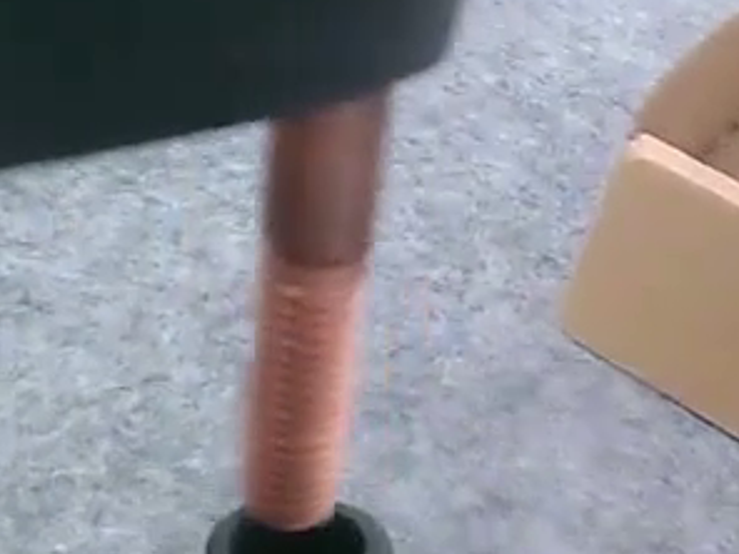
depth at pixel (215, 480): 273 mm
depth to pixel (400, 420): 292 mm
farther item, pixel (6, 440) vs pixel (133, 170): pixel (133, 170)
